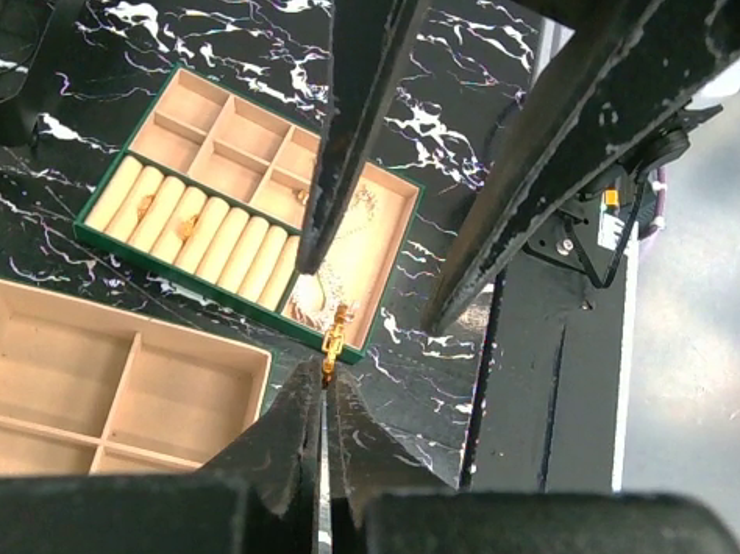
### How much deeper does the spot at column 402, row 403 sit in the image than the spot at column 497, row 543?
About 41.7 cm

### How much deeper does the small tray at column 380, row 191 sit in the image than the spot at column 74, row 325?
About 12.4 cm

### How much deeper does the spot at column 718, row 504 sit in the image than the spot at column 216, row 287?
About 9.9 cm

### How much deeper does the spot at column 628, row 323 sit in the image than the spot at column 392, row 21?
About 44.6 cm

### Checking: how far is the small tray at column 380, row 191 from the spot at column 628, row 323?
About 24.9 cm

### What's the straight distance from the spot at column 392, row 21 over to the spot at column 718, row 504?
About 55.0 cm

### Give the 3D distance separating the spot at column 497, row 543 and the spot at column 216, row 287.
About 39.4 cm

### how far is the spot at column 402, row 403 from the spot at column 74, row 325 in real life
About 23.3 cm

